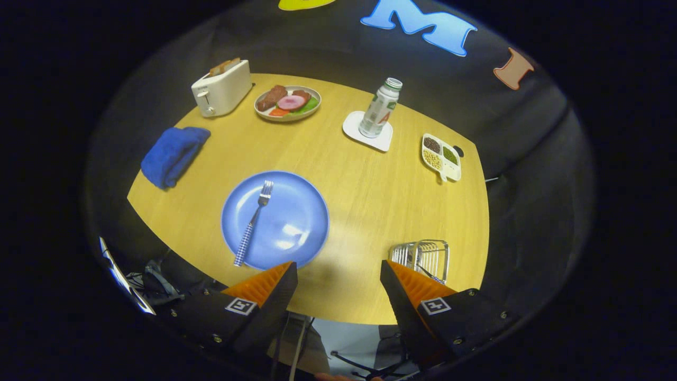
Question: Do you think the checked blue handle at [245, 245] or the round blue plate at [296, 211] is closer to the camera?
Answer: checked blue handle

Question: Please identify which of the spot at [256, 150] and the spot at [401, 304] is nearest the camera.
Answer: spot at [401, 304]

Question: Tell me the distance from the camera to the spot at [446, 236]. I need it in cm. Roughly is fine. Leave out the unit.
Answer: 36

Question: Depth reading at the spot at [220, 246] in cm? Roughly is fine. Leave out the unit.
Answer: 25

